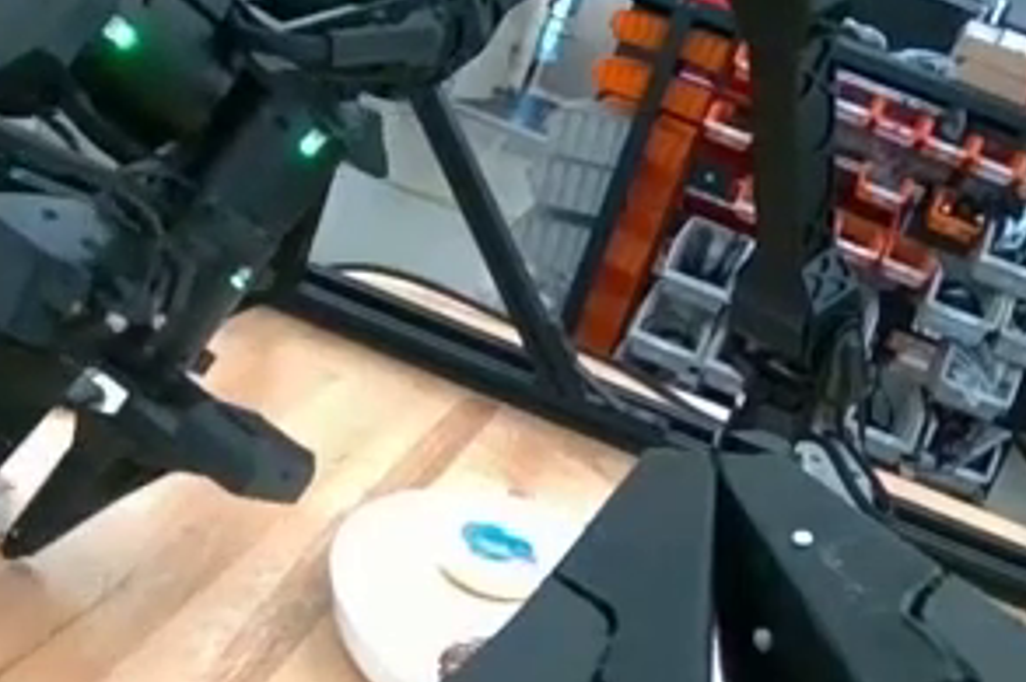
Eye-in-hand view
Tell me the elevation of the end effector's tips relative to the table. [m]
0.22 meters.
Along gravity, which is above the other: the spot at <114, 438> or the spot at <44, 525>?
The spot at <114, 438>.
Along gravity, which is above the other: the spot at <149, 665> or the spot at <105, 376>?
The spot at <105, 376>.
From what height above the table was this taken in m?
0.26 meters.
